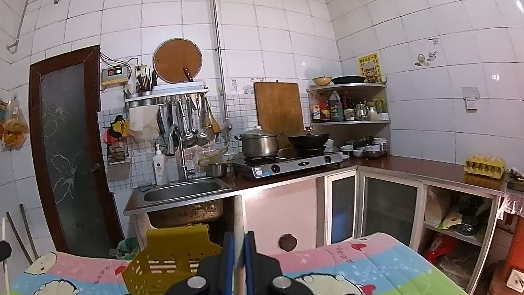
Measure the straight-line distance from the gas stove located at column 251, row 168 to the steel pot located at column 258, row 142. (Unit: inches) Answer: About 7.7 in apart.
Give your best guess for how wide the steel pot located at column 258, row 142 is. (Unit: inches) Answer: 8.9 in wide.
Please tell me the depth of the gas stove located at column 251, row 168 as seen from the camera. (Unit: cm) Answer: 131.8 cm, roughly.
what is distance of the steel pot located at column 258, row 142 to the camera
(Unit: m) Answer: Looks like 1.416 m.
